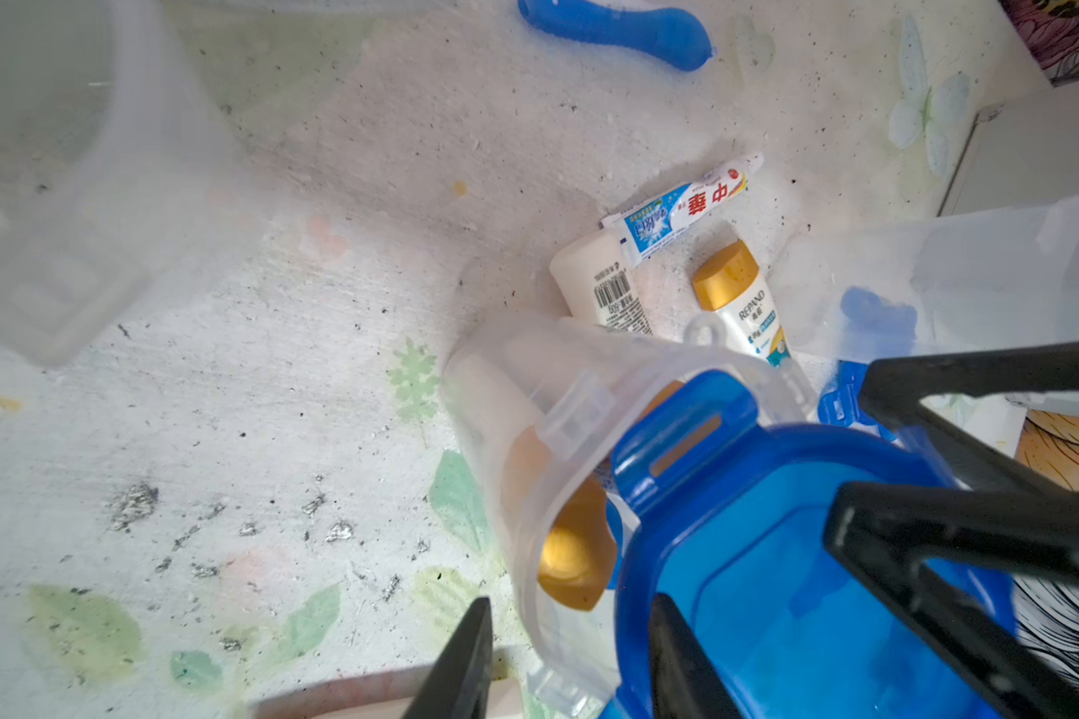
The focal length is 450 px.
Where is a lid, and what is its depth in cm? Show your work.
Location: (729, 272)
Edges: (696, 297), (752, 256)
Size in pixels = sqrt((752 - 696)**2 + (297 - 256)**2) = 69 px
True size ~ 3.8 cm
Depth = focal length * true size / size in pixels = 450 * 3.8 / 69 = 24.8 cm
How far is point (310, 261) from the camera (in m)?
0.174
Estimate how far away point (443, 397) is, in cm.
20.3
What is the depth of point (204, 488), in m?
0.169
